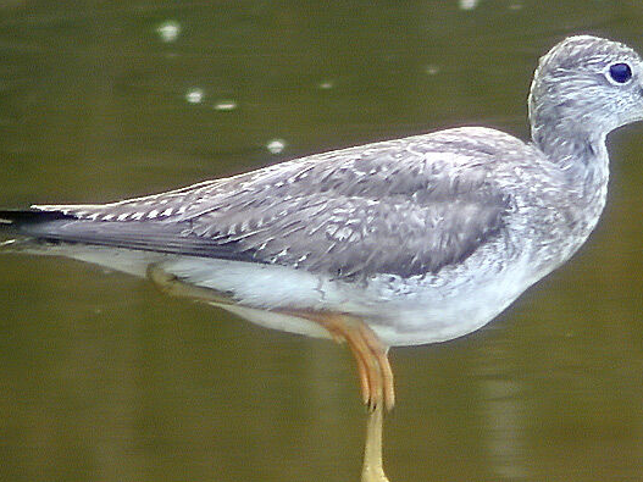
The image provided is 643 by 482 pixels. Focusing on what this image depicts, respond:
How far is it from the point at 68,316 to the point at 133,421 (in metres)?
1.22

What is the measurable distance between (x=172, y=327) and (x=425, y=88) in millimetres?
3396

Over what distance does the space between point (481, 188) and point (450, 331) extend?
500 mm

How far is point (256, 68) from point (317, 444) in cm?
518

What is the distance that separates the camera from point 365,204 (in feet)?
21.3

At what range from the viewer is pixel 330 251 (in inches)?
252

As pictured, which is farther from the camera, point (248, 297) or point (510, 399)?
point (510, 399)

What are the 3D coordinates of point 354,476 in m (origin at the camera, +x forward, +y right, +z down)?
(7.12, 0.12, 0.89)

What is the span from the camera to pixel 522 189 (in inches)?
258

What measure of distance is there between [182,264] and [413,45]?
246 inches

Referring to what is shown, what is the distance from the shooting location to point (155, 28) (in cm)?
1328

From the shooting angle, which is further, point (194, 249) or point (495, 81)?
point (495, 81)

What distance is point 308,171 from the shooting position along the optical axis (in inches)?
261

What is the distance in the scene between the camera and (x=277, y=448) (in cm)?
733

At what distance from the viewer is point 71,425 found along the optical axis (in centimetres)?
764

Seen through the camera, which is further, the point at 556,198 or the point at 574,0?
the point at 574,0

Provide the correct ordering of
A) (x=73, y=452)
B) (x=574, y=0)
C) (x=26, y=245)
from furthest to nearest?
(x=574, y=0) > (x=73, y=452) > (x=26, y=245)

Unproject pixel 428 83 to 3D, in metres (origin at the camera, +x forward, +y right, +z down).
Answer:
(11.55, 0.65, -0.96)

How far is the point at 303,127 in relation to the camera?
1089cm

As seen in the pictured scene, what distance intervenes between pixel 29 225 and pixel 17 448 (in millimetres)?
1661

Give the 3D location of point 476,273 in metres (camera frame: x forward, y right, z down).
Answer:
(6.39, 0.52, 0.11)

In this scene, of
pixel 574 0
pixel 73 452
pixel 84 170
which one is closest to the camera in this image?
pixel 73 452

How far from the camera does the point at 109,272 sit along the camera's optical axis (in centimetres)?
932
